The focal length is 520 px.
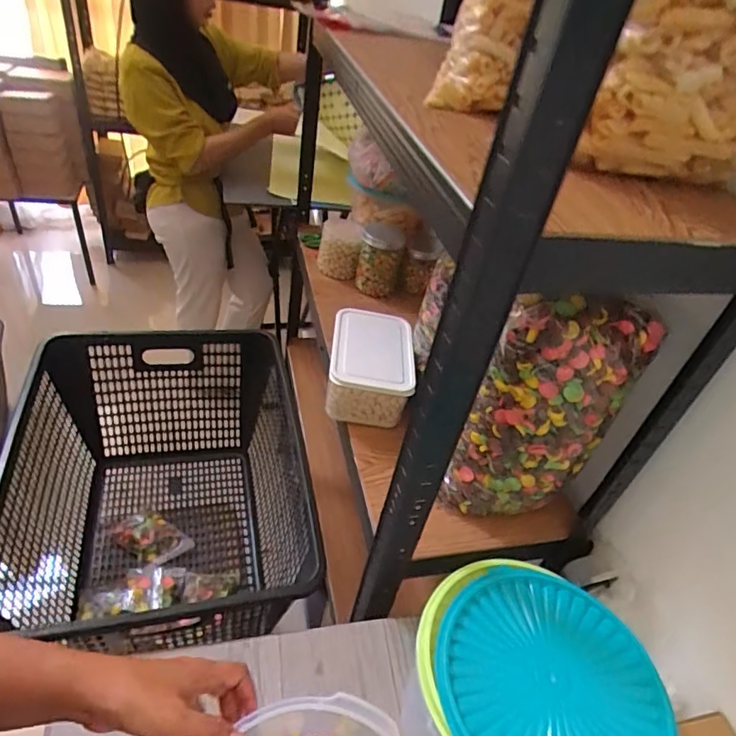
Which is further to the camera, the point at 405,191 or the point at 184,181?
the point at 184,181

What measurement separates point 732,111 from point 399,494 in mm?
457

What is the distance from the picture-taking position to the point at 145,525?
0.997 m

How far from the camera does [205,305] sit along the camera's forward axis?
70.11 inches

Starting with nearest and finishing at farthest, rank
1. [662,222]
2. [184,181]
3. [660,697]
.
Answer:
[662,222]
[660,697]
[184,181]

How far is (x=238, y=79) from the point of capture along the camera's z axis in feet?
5.389

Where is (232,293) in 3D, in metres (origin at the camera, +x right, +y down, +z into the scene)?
(-0.449, -0.245, 1.728)

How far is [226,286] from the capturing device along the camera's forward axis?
1.696 meters

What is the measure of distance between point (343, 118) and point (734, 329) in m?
1.258

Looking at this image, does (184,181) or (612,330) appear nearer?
(612,330)

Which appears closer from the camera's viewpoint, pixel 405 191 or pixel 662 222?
pixel 662 222

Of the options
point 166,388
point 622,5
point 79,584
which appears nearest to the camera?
point 622,5

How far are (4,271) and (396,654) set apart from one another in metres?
2.575

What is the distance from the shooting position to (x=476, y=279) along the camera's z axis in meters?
0.397

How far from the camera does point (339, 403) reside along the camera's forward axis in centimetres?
79.9

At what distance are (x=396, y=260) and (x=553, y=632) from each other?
75.3cm

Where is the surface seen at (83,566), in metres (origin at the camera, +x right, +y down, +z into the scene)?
(-0.512, 0.356, 0.940)

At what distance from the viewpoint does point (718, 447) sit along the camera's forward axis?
57.0cm

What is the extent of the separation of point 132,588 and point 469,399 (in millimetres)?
759

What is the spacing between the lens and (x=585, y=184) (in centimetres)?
44.6

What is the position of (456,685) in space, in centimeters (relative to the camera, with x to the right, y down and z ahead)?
(7.9, 28.2, 46.5)

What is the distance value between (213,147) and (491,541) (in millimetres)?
1080

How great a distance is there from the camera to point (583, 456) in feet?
2.090
